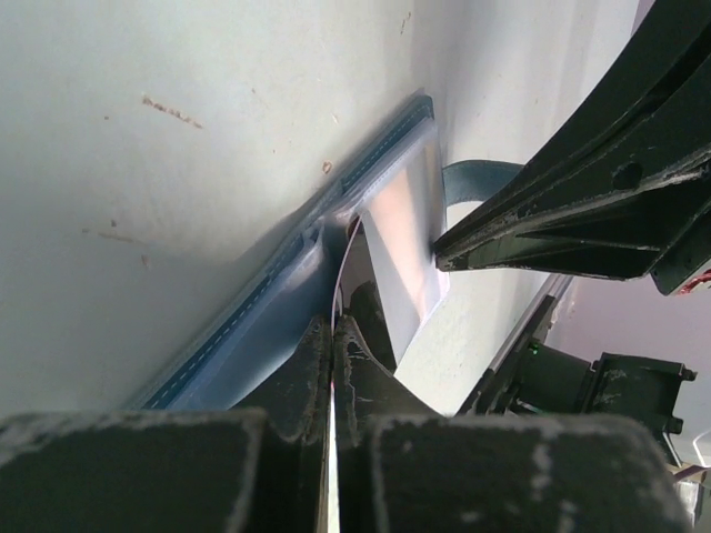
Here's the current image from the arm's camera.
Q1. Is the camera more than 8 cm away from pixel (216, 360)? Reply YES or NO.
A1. YES

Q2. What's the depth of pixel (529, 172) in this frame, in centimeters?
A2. 17.2

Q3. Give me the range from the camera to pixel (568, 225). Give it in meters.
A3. 0.180

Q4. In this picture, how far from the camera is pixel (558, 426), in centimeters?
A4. 3.3

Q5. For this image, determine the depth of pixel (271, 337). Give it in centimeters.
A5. 13.5

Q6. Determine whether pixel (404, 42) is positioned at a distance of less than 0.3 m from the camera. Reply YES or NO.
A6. YES

